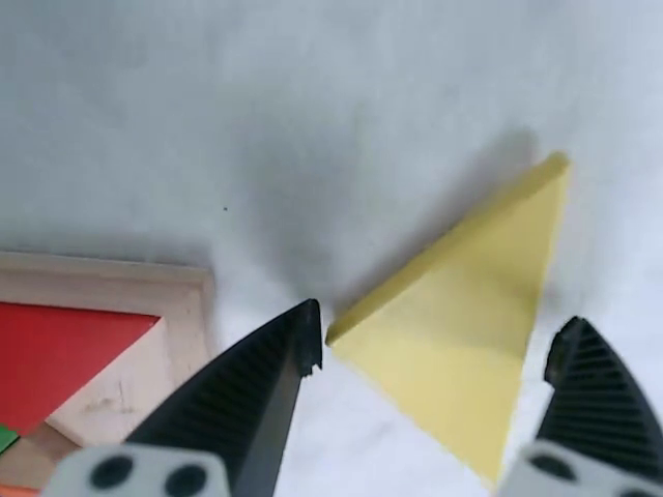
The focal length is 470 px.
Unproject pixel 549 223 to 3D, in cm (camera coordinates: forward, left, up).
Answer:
(11.0, -4.8, 0.6)

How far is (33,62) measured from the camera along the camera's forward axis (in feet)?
0.332

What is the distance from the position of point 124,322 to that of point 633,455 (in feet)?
0.377

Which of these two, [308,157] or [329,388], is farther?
[329,388]

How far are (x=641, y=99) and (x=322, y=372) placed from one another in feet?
0.348

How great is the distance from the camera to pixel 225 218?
11.7 cm

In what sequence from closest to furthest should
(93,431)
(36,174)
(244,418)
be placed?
(244,418)
(36,174)
(93,431)

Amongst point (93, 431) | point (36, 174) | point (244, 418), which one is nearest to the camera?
point (244, 418)

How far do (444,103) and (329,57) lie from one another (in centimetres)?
2.6

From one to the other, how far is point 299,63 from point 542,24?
0.049 m

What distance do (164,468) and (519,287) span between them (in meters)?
0.089

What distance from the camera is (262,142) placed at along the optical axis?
107 millimetres

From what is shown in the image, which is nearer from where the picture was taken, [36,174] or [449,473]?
[36,174]

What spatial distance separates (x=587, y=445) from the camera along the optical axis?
0.265ft

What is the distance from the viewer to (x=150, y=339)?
0.435ft

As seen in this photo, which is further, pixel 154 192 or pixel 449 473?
pixel 449 473

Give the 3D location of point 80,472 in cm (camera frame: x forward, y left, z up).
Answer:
(7.0, 4.0, -3.4)

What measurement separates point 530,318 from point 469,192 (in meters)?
0.040

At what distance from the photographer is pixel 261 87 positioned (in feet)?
0.333

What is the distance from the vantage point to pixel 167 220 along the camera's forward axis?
118 millimetres

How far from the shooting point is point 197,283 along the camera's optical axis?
0.407ft

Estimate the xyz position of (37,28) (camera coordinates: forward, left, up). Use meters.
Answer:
(0.098, 0.064, 0.046)

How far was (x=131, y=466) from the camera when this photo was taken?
0.236 ft
